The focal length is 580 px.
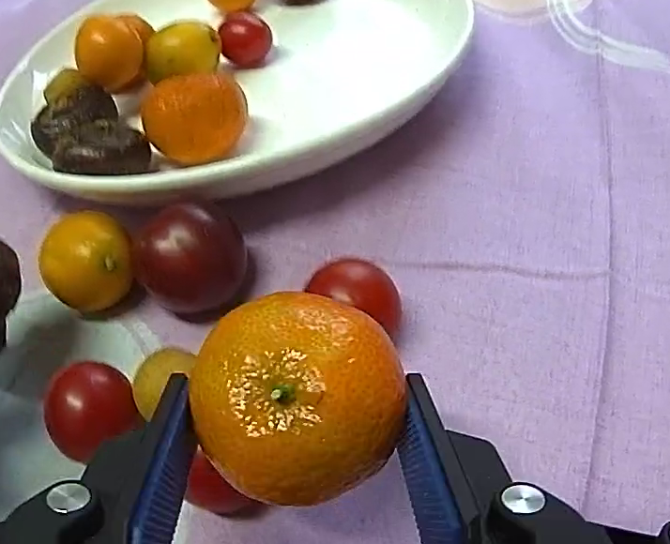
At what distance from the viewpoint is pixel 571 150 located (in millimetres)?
227

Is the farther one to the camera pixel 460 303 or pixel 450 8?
pixel 450 8

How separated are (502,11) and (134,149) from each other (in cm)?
22.5

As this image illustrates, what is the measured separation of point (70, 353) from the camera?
0.20 metres

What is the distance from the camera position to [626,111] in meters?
0.23

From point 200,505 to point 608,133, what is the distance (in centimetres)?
21.5

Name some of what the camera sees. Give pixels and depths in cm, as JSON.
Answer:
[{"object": "orange mandarin", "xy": [296, 398], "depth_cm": 10.1}]

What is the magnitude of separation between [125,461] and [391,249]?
0.14 metres

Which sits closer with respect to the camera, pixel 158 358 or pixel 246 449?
pixel 246 449

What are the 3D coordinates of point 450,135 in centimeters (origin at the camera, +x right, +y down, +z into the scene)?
(5.1, -5.9, 24.4)

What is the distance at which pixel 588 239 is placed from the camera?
0.20m

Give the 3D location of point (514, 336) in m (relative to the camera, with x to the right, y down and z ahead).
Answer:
(0.058, 0.021, 0.180)

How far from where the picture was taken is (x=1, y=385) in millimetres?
194

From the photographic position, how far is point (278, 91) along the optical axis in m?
0.28

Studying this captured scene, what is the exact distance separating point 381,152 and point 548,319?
104 mm

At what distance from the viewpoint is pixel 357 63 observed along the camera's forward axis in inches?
11.16

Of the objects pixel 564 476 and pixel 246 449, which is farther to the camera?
pixel 564 476

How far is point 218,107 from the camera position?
0.22m
